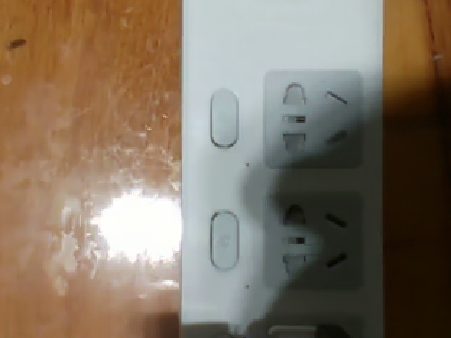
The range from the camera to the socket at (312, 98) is 22.5 cm.
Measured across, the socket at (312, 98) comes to 3.4 cm.
